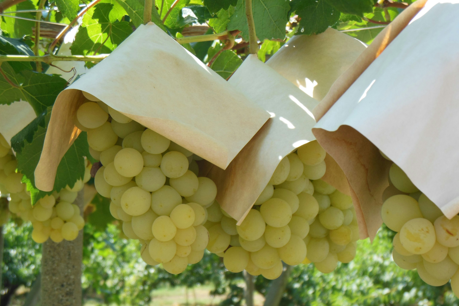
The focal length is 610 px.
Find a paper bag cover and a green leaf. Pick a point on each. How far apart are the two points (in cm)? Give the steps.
Paper bag cover: pixel (158, 101), depth ≈ 48.1 cm
Green leaf: pixel (100, 31), depth ≈ 80.2 cm
Offset in the image plane ≈ 16.6 cm
Depth offset = 80.2 - 48.1 = 32.1 cm
Straight-line distance = √(offset in the image plane² + depth offset²) = √(16.6² + 32.1²) = 36.1 cm
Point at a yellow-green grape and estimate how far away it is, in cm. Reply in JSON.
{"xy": [399, 211], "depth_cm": 47.1}
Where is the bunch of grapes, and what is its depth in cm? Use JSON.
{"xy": [148, 185], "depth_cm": 53.5}
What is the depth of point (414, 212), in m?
0.469
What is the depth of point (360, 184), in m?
0.511
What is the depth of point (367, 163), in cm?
51.3
